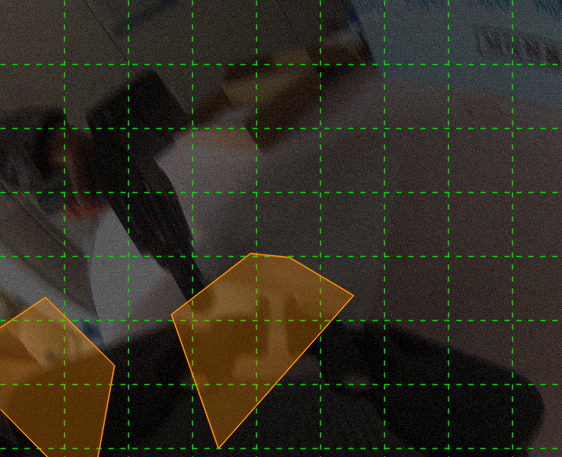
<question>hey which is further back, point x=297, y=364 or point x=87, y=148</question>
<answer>point x=87, y=148</answer>
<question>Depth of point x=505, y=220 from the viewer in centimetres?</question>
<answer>14.9</answer>
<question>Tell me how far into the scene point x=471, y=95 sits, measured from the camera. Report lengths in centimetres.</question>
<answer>25.4</answer>
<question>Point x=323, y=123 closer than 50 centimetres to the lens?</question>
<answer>Yes</answer>
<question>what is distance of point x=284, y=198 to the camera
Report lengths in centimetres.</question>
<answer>26.9</answer>
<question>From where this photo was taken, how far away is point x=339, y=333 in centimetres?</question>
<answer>8.4</answer>
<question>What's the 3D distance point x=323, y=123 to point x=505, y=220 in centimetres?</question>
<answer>25.7</answer>
